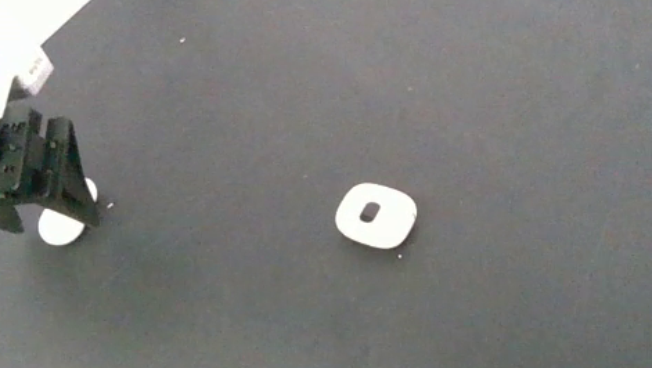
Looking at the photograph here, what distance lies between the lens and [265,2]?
0.660m

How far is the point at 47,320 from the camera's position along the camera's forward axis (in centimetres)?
44.3

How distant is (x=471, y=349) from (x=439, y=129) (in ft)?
0.618

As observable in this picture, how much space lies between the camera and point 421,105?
0.513m

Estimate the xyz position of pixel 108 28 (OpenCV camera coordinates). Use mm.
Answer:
(-257, -184, 695)

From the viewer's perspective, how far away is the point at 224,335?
0.407 meters

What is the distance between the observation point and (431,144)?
484 mm

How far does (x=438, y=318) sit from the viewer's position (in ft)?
1.274

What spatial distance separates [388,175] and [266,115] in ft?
0.447

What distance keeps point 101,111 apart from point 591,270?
18.26 inches

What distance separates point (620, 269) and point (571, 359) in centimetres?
7.1

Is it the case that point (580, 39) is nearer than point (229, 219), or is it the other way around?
point (229, 219)

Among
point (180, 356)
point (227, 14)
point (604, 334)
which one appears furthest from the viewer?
point (227, 14)

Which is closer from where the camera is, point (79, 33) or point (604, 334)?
point (604, 334)

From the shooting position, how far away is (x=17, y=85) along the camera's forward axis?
1.342ft

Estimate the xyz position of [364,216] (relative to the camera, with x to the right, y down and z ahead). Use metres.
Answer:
(0.027, 0.024, 0.435)

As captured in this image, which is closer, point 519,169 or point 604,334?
point 604,334

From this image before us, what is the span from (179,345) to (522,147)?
0.291 meters

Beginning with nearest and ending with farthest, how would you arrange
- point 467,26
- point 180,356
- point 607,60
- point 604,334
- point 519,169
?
1. point 604,334
2. point 180,356
3. point 519,169
4. point 607,60
5. point 467,26

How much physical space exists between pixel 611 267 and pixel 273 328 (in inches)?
8.64

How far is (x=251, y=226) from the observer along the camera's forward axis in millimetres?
465

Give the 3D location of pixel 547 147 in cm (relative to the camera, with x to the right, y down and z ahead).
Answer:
(16.2, -2.6, 46.0)

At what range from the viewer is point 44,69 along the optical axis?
1.444ft
